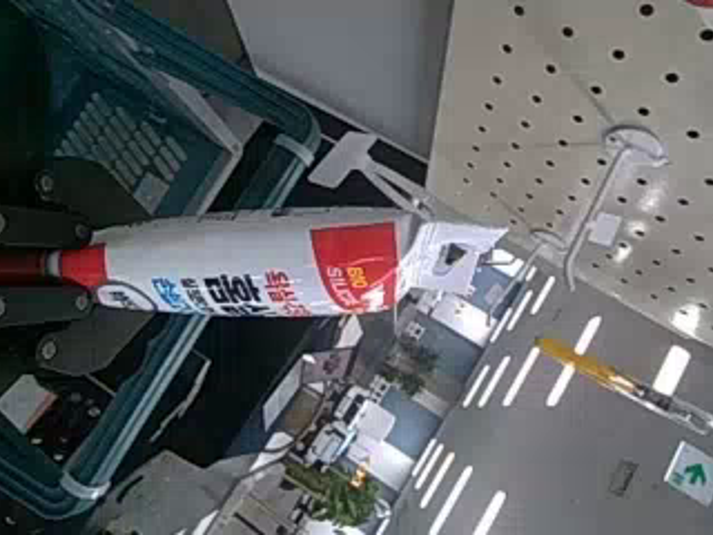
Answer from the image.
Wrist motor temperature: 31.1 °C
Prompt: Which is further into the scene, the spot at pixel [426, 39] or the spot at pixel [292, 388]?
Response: the spot at pixel [292, 388]

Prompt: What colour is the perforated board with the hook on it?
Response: The perforated board is off-white.

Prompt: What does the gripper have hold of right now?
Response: A white and red packaged tube

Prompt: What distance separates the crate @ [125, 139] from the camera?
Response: 381 mm

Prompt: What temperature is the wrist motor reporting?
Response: 31.1 °C

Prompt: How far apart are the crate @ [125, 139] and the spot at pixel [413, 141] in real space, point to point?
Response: 273 mm

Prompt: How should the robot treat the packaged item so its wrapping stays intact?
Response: Grip it firmly but gently, and keep its thin plastic wrapping from snagging on the metal hook.

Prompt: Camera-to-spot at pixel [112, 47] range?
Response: 263 mm

